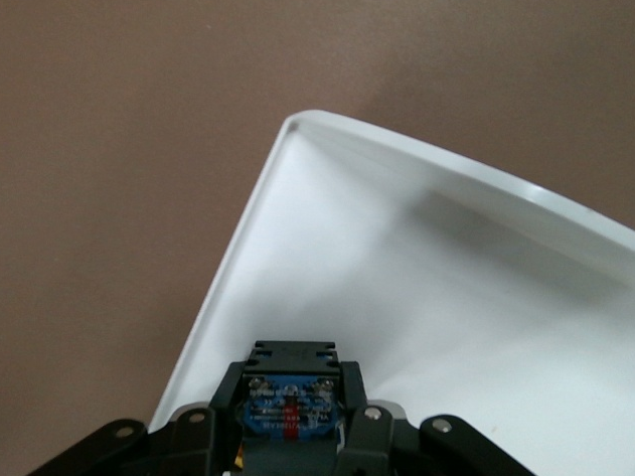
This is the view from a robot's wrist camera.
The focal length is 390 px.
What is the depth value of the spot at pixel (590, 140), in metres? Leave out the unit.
0.231

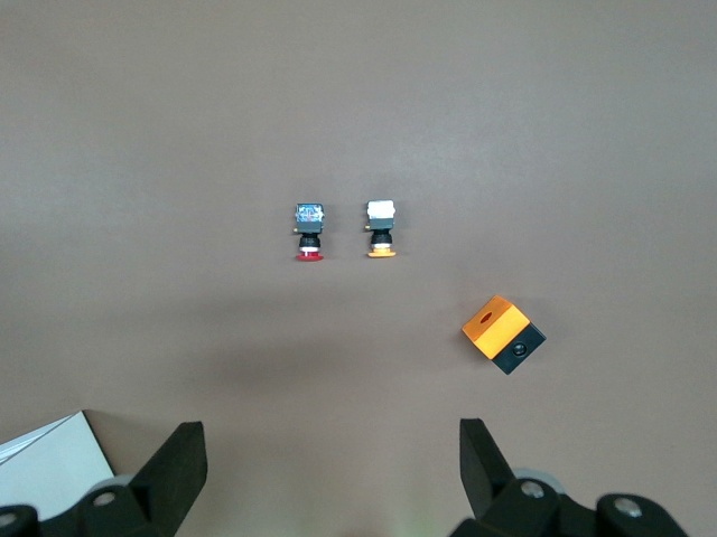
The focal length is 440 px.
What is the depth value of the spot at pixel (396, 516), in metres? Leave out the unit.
0.678

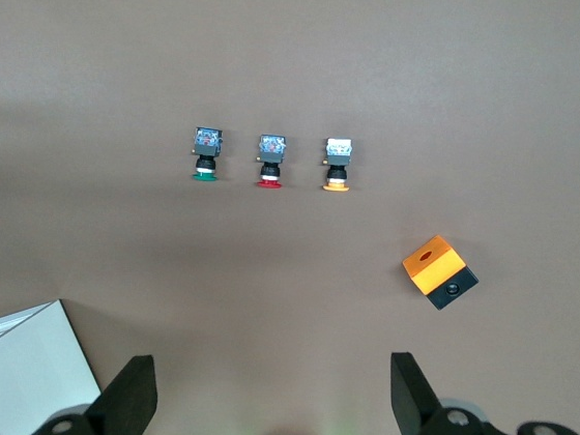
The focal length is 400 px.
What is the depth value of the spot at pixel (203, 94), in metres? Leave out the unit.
0.605

